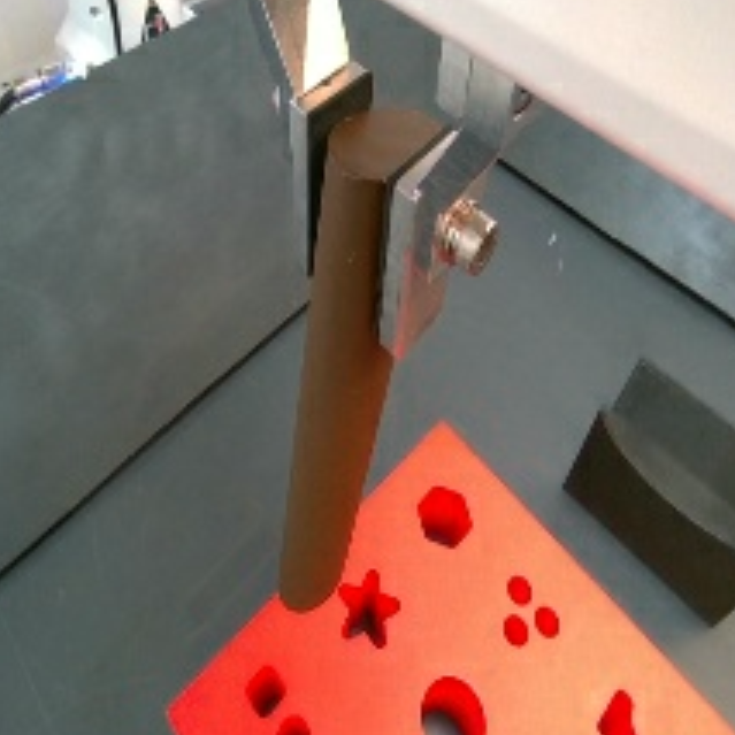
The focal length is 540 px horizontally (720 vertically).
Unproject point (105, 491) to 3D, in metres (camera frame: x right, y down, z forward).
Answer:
(-0.205, 0.073, 0.406)

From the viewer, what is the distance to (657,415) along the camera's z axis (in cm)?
44.8

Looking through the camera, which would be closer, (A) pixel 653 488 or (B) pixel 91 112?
(A) pixel 653 488

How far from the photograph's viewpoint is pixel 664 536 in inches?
14.90

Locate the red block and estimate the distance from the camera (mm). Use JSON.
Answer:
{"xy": [250, 688], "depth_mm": 300}

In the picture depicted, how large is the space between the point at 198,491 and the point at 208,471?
0.015 meters

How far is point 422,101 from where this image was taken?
60.7 centimetres

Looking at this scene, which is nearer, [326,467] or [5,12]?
[326,467]

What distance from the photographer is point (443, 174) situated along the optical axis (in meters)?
0.106

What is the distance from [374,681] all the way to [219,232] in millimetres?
301

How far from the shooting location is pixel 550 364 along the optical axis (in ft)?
1.629

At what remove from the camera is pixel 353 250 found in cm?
13.0

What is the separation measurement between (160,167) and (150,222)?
35 millimetres

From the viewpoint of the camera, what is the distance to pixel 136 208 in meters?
0.419

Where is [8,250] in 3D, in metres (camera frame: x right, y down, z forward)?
(-0.252, -0.062, 0.363)

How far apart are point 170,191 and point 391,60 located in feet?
0.885

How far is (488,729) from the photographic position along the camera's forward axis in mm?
293

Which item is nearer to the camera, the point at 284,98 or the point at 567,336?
the point at 284,98
